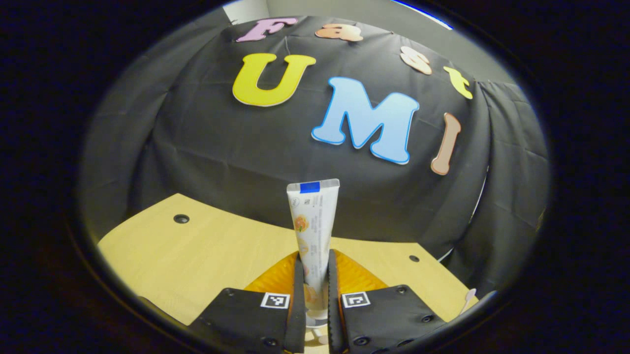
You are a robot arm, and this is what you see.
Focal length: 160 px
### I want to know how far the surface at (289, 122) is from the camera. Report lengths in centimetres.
50.9 cm.

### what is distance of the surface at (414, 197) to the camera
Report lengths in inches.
23.7 in.

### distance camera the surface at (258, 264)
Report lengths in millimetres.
333 mm.

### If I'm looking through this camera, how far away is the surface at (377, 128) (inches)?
20.3 in.

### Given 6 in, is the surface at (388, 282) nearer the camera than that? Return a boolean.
False

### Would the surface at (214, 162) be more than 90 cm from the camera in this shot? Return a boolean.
False

